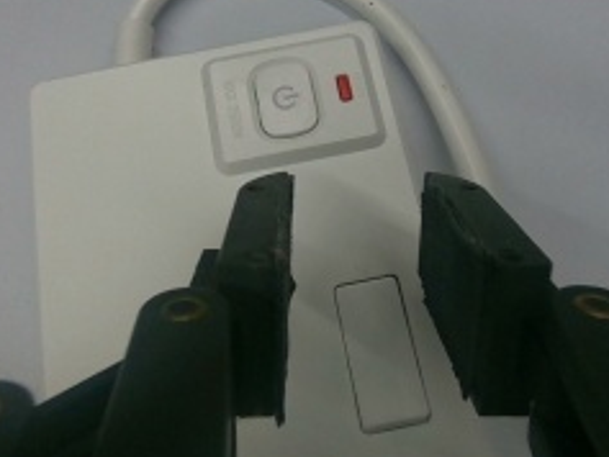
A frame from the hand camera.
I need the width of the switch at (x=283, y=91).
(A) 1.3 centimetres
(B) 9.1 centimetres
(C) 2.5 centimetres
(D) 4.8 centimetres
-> A
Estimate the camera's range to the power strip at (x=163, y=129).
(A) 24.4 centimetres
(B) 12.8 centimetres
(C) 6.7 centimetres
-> B
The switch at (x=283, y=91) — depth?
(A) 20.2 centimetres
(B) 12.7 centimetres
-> B
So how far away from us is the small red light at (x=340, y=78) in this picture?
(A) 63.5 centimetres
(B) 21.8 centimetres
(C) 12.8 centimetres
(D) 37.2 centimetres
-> C
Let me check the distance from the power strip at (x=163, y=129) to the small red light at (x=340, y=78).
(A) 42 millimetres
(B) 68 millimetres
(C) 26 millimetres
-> A
